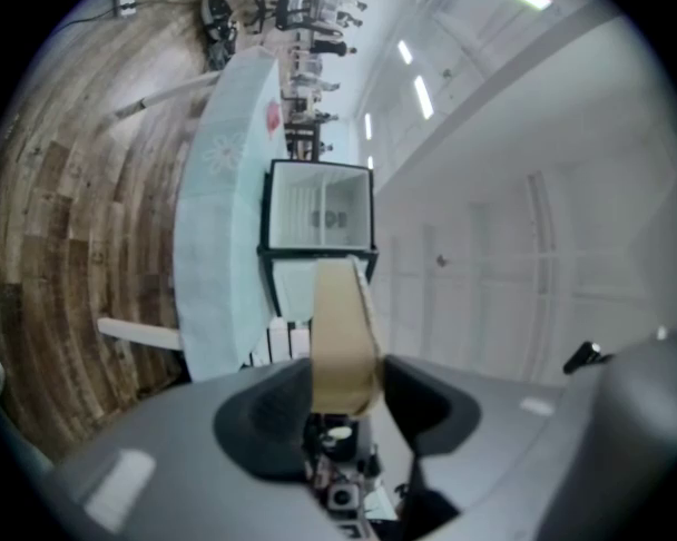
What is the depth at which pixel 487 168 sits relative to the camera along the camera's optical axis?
55.03 inches

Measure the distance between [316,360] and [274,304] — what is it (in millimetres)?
675

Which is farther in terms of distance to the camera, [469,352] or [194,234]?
[469,352]

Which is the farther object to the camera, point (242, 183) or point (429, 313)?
point (429, 313)

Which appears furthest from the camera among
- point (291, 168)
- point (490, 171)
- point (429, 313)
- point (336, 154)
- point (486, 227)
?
point (336, 154)

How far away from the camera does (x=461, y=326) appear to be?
201.7 centimetres

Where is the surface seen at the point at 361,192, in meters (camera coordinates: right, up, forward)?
(0.107, 0.378, 0.759)

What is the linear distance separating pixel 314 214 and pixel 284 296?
0.456 meters

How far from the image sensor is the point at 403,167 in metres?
1.861

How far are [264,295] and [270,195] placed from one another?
431 millimetres

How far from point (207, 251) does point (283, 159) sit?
503mm

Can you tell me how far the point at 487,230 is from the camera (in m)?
1.765

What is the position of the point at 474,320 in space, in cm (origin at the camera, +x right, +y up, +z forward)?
(196.0, -71.1, 193.9)

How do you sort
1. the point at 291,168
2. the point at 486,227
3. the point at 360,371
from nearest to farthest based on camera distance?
the point at 360,371 → the point at 291,168 → the point at 486,227

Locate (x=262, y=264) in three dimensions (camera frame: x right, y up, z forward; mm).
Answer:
(-324, 27, 681)

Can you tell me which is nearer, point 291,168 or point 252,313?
point 252,313

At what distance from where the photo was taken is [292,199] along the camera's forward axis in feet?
2.758

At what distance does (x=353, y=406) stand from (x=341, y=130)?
578.0cm

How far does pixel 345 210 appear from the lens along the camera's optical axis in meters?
0.893

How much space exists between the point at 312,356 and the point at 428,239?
2985 mm

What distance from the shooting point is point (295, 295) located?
0.720 meters

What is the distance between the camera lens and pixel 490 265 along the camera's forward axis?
1751 mm

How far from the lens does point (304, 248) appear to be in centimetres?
63.3
